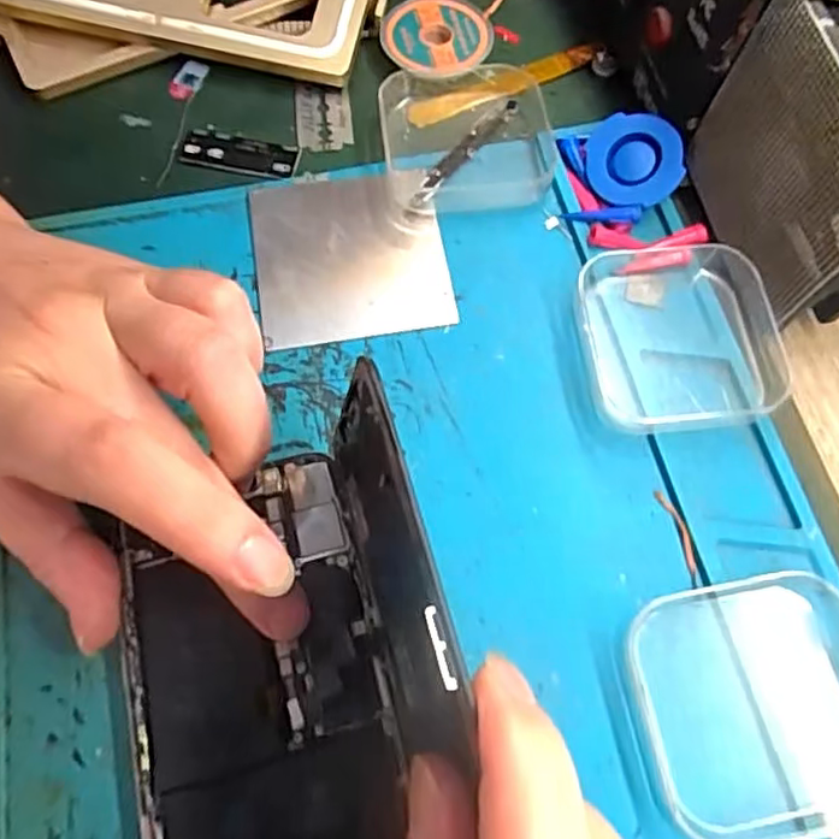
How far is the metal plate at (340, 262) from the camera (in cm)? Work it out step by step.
Opposite edges: (254, 272), (443, 244)
Physical span ≈ 6.9 cm
Span in the image = √((443 − 254)² + (272 − 244)²) = 191 px
Focal length ≈ 730 px
Distance from the camera = focal length × physical span / span in the image = 730 × 6.9 / 191 = 26.4 cm
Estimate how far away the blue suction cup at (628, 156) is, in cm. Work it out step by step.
Opposite edges: (584, 163), (685, 163)
Physical span ≈ 3.7 cm
Span in the image = 685 − 584 = 101 px
Distance from the camera = focal length × physical span / span in the image = 730 × 3.7 / 101 = 26.7 cm
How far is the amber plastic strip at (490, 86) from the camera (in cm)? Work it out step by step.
Opposite edges: (405, 118), (597, 53)
Physical span ≈ 8.4 cm
Span in the image = √((597 − 405)² + (118 − 53)²) = 203 px
Distance from the camera = focal length × physical span / span in the image = 730 × 8.4 / 203 = 30.2 cm
